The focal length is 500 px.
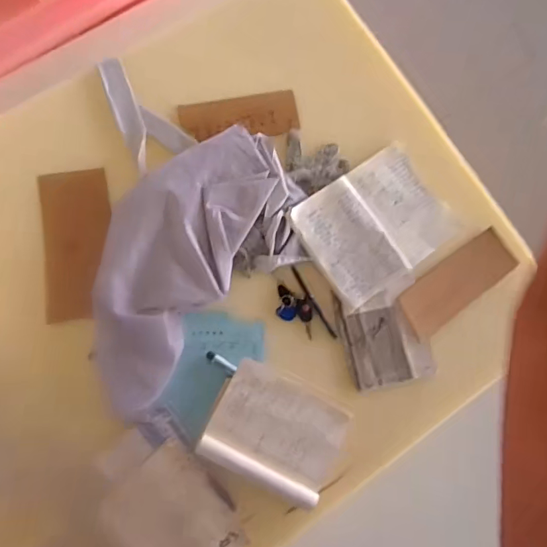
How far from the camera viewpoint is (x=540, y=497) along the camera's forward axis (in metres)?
0.249

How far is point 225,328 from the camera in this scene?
79.3cm

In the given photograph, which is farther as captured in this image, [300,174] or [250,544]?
[300,174]

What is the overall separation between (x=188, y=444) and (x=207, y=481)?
60 millimetres

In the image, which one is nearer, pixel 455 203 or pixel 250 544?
pixel 250 544

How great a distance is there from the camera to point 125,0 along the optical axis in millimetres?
1130

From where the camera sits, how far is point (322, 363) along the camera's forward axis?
0.814 meters

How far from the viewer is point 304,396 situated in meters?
0.797

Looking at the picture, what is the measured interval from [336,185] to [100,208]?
15.56 inches

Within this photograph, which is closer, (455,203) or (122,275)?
(122,275)

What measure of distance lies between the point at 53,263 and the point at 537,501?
720 millimetres

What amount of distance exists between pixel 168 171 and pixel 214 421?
1.302ft

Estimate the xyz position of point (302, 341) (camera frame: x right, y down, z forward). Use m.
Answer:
(0.046, 0.110, 0.816)

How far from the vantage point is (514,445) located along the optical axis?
0.267 m

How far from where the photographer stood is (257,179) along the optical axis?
2.661 ft

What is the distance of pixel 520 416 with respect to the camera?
26.9 cm

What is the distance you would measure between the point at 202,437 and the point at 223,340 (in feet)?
0.487

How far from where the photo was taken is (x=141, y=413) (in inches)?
28.85

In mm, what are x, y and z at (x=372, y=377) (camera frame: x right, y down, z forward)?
(159, 169, 822)

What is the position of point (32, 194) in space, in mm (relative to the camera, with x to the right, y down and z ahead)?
(-407, -133, 811)

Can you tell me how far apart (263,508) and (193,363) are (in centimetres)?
24.3
